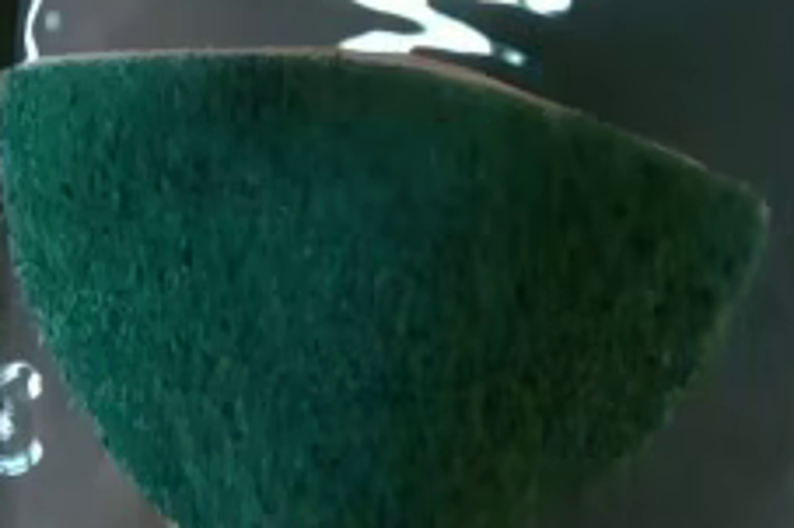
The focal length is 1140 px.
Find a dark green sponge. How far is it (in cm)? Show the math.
Pixel: (383, 281)
Endpoints: (105, 440), (598, 125)
Size in the image = √((598 − 105)² + (440 − 125)²) = 585 px
Actual size ≈ 4.1 cm
Distance from the camera = focal length × actual size / size in the image = 1140 × 4.1 / 585 = 8.0 cm
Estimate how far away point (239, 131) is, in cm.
8.0
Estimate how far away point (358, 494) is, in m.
0.075
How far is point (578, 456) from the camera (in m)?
0.078
